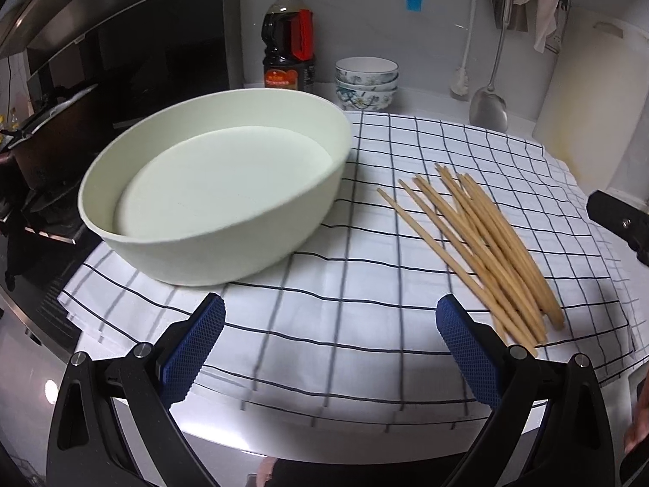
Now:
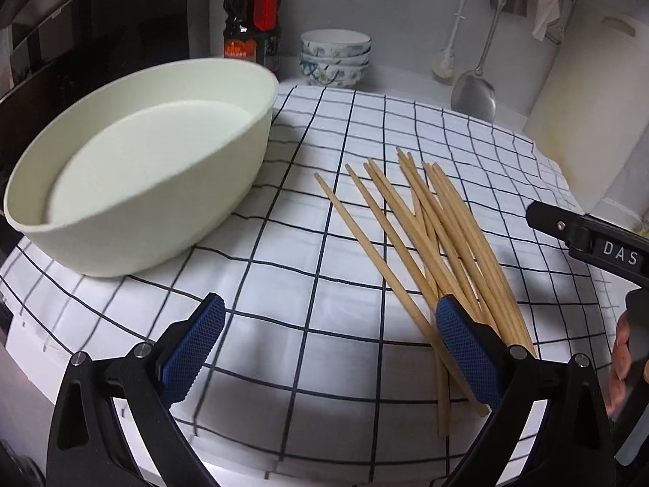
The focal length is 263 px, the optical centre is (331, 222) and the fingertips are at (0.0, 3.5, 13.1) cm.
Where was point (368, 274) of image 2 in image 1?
[435, 263]
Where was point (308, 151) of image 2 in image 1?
[365, 169]
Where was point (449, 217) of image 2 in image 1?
[485, 216]
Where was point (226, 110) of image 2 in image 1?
[296, 138]
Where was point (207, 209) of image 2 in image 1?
[306, 225]
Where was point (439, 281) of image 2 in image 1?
[488, 264]
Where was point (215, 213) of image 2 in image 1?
[311, 227]
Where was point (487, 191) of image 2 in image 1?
[509, 193]
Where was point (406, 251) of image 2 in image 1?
[460, 244]
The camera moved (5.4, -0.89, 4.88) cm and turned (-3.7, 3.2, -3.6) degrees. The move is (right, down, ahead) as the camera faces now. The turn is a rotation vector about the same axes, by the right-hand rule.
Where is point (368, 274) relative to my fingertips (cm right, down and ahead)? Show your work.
Same point in image 1: (435, 263)
Lens distortion: too large to triangulate
Depth ≈ 18.1 cm
Right of the camera = (x − centre x) × depth / focal length = (368 − 331) × 18.1 / 263 = 2.5 cm
Down from the camera = (y − centre y) × depth / focal length = (274 − 222) × 18.1 / 263 = 3.6 cm
From the fingertips = (right, down, depth) − fingertips = (2.5, 3.6, 18.1) − (0.0, 3.5, 13.1) = (2.5, 0.1, 5.0) cm
Between the fingers? no
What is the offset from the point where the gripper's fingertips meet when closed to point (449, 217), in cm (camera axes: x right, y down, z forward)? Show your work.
Same point in image 1: (485, 216)
Lens distortion: too large to triangulate
Depth ≈ 22.6 cm
Right of the camera ≈ 11.0 cm
Down from the camera ≈ -0.4 cm
From the fingertips = (right, down, depth) − fingertips = (11.0, -0.4, 22.6) − (0.0, 3.5, 13.1) = (11.0, -3.9, 9.5) cm
Between the fingers? no
